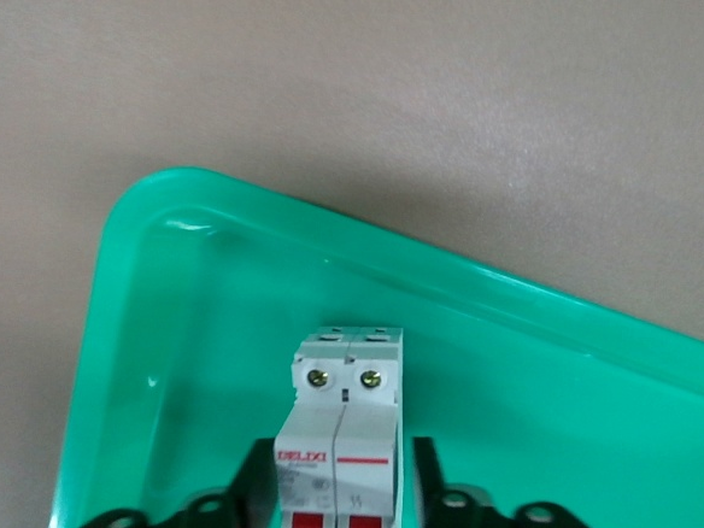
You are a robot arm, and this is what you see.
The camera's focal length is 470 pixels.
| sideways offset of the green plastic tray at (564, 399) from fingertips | right by 9.1 cm |
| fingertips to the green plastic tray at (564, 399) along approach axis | 3.1 cm |
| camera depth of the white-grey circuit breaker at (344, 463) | 13.8 cm |
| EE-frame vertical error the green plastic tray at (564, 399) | up by 1.1 cm |
